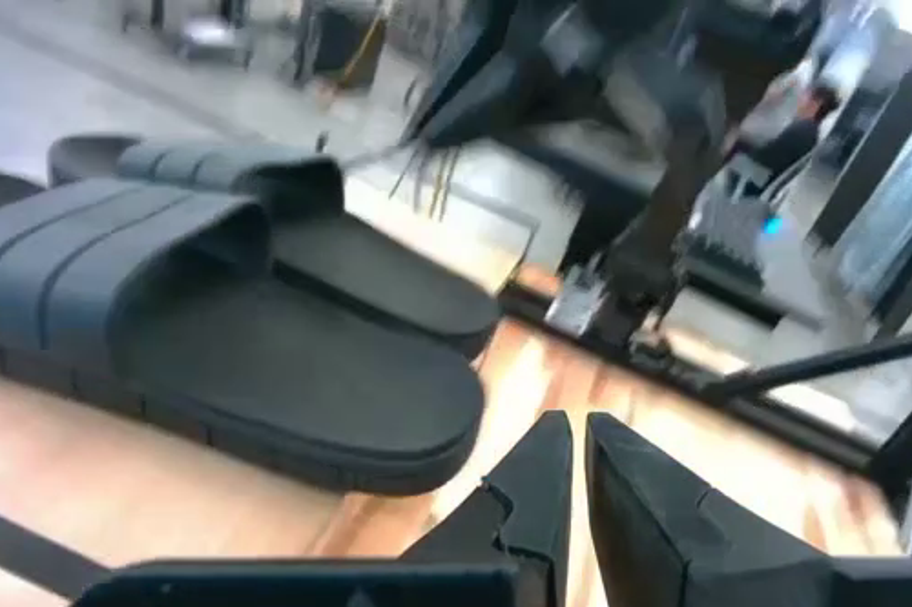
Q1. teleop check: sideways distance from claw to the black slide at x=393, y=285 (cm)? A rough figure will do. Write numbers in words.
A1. Left nine centimetres.

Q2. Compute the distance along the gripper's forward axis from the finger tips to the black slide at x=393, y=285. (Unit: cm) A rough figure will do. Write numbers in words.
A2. Twenty-four centimetres.

